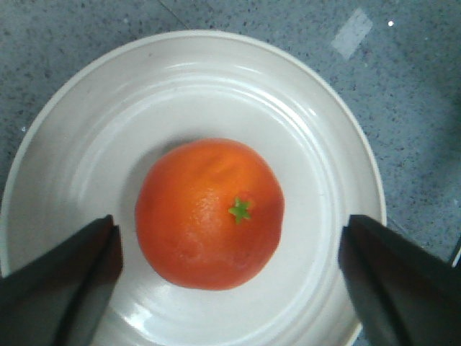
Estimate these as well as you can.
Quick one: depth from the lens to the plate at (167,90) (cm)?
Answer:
19.8 centimeters
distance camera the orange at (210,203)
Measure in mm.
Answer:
143 millimeters
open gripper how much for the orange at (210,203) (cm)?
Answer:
6.5 centimeters
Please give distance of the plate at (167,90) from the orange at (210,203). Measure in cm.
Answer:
8.3 centimeters
